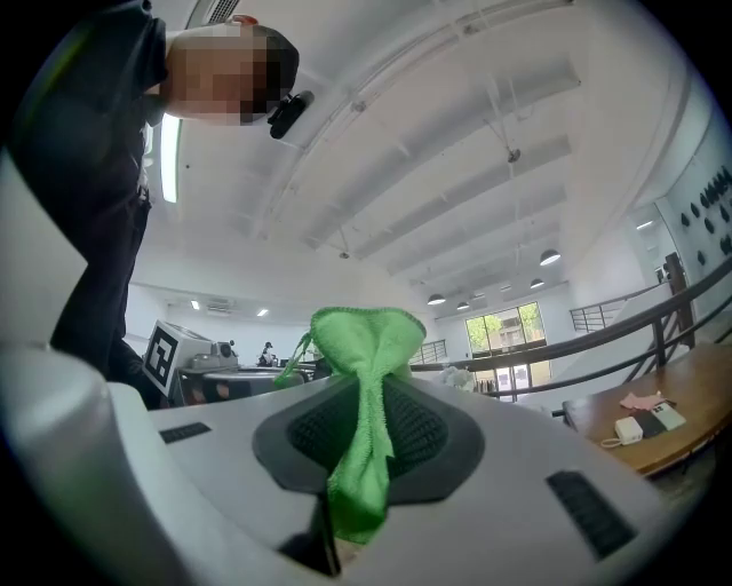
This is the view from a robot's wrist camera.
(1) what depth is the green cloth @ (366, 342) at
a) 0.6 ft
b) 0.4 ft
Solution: b
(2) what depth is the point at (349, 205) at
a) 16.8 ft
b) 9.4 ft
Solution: b
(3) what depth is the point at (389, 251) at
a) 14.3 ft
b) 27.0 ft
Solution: a
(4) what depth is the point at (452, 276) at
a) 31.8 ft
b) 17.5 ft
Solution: b
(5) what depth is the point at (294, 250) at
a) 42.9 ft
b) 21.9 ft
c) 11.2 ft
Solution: c
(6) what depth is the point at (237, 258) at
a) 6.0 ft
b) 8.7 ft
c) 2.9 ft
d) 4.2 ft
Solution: b
